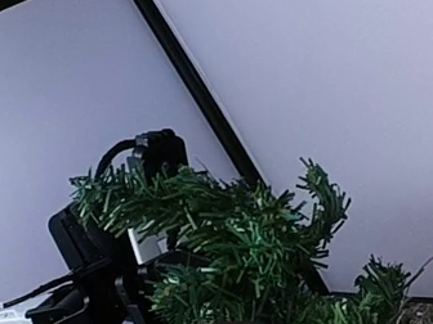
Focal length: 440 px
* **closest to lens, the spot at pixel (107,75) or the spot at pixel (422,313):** the spot at pixel (422,313)
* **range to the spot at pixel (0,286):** 752 mm
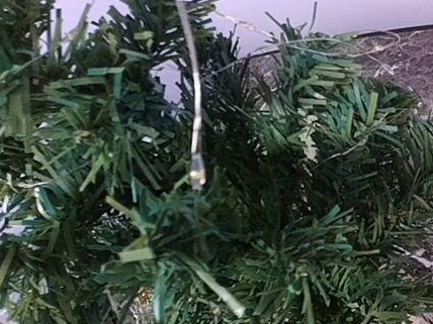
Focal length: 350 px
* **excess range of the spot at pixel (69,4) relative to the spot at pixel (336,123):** 602 mm
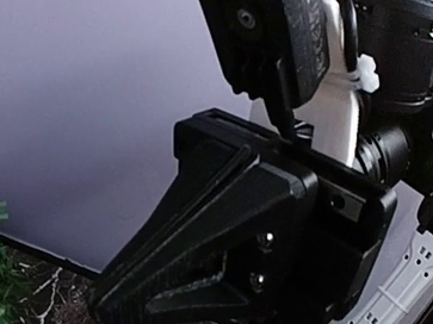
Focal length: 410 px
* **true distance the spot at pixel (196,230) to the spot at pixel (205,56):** 499 mm
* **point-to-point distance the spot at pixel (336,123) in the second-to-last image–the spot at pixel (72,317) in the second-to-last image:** 119 mm
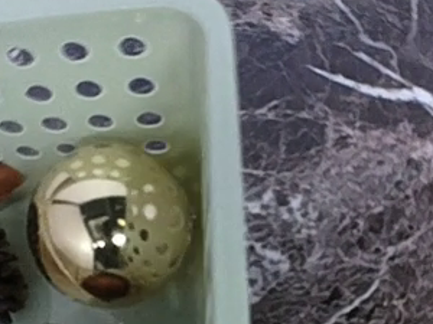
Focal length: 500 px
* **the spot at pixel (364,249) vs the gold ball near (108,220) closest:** the gold ball near (108,220)
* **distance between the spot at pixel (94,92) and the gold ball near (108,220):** 37 mm
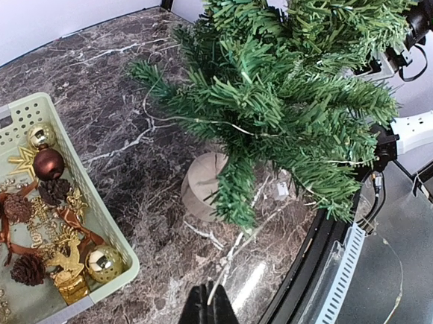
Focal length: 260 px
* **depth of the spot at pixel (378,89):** 143 mm
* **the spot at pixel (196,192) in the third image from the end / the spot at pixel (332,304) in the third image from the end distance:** 72 mm
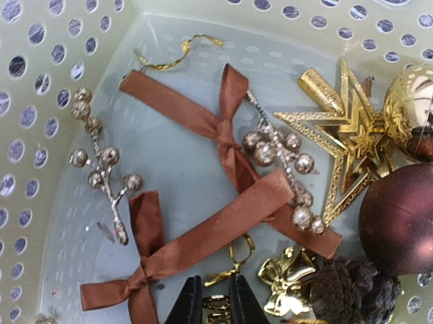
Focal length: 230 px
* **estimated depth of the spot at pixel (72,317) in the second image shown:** 94 mm
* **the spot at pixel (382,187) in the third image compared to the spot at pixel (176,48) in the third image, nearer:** the spot at pixel (382,187) in the third image
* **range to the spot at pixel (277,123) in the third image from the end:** 190 mm
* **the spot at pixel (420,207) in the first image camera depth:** 664 mm
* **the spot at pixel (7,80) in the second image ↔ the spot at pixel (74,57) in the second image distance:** 21 mm
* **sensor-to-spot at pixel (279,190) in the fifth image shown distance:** 454 mm
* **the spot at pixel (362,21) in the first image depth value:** 586 mm
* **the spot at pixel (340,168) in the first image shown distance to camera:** 784 mm
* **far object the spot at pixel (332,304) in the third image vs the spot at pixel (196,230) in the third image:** the spot at pixel (332,304) in the third image
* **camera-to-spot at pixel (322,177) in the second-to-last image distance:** 216 mm
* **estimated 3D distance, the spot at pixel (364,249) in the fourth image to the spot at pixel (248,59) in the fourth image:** 90 mm
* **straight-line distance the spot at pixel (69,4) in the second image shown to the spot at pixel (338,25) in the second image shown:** 619 mm
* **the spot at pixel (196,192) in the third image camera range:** 146 mm
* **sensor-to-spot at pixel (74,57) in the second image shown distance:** 97 mm
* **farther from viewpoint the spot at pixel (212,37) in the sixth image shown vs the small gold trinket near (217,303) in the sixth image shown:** the spot at pixel (212,37) in the sixth image shown
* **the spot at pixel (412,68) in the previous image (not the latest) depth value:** 499 mm
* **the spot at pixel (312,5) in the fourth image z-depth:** 218 mm
